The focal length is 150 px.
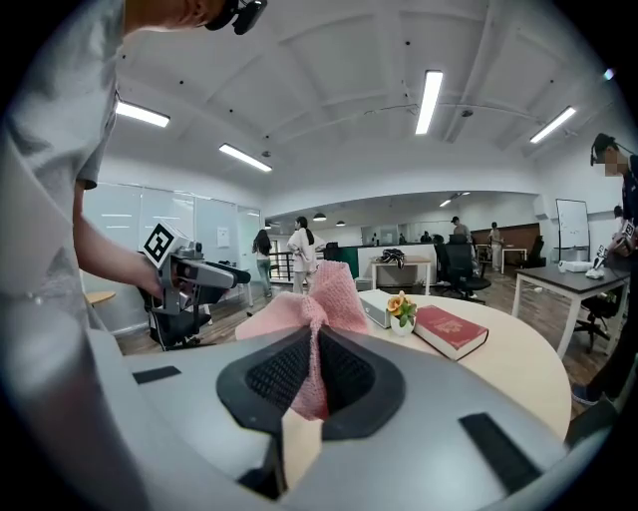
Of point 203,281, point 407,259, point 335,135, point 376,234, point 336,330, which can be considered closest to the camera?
point 336,330

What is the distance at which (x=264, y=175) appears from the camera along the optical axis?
4.088 metres

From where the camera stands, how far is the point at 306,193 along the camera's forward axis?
12.667 ft

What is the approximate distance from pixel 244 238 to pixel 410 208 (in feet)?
18.272

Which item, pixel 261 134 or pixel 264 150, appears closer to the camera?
pixel 261 134

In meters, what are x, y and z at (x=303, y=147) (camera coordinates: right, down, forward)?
(-0.402, -2.670, 3.351)

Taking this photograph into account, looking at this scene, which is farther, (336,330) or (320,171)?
(320,171)

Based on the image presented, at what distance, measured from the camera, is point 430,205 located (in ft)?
15.064

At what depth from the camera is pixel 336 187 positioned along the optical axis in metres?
3.555

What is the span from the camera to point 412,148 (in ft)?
9.104

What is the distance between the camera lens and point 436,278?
2775 mm

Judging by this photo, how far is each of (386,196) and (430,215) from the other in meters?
2.895

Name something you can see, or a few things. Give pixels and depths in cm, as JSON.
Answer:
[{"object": "pink cloth", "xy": [314, 300], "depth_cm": 11.8}]

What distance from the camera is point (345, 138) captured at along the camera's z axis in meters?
3.123

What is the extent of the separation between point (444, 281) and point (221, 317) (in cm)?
447.8

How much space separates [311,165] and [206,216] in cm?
289.3

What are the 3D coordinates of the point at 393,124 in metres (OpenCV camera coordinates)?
(1.626, -2.824, 2.513)

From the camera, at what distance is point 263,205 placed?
4407mm
